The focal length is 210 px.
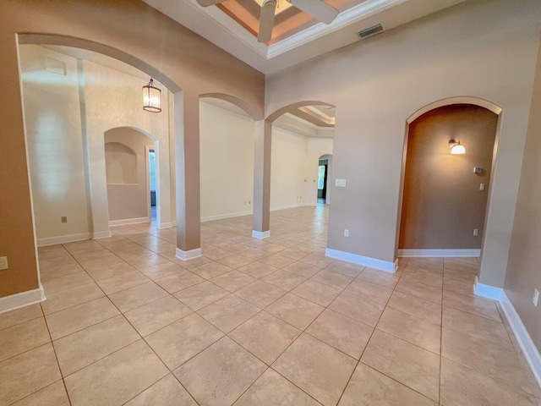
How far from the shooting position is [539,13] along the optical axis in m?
2.16

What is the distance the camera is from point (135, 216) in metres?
6.01

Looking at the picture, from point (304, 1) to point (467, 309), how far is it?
3.54 meters

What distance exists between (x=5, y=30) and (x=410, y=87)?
4.37m

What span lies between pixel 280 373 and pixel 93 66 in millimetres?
5864

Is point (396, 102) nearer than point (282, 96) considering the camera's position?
Yes

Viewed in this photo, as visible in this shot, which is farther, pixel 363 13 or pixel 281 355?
pixel 363 13

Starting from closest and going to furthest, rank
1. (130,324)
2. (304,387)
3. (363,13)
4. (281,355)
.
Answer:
(304,387) < (281,355) < (130,324) < (363,13)

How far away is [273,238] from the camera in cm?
480

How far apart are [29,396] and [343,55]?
486 cm

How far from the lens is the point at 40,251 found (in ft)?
11.9

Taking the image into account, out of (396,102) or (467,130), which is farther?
(467,130)

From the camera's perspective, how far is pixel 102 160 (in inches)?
172

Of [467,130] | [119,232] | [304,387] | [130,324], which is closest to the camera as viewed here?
[304,387]

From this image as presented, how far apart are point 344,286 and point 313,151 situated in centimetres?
842

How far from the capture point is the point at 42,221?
154 inches

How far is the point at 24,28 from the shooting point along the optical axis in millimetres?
1969

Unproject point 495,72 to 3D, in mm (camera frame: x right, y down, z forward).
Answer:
(2522, -1462, 2373)

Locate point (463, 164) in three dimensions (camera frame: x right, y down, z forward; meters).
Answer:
(3.29, -0.65, 3.61)

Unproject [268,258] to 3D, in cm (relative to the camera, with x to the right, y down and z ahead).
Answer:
(-4, 94, 362)

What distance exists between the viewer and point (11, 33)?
6.30 feet

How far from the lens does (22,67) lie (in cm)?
348

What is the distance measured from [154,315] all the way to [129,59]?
120 inches
